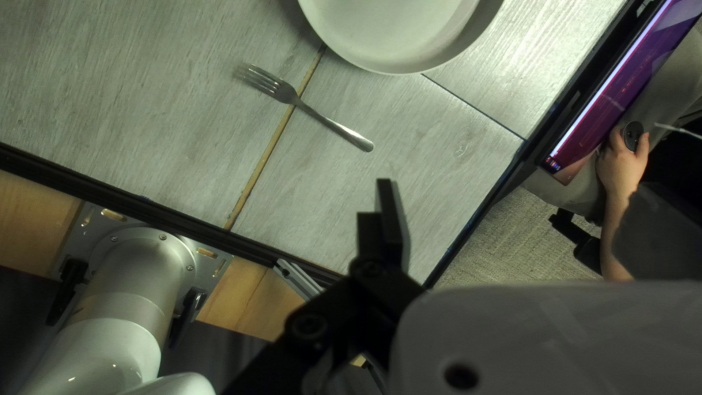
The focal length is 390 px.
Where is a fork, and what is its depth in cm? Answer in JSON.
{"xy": [267, 82], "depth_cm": 45.4}
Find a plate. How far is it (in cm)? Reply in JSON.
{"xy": [396, 36], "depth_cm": 45.8}
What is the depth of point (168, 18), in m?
0.410
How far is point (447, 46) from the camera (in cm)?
47.0
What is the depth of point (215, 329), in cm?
57.1
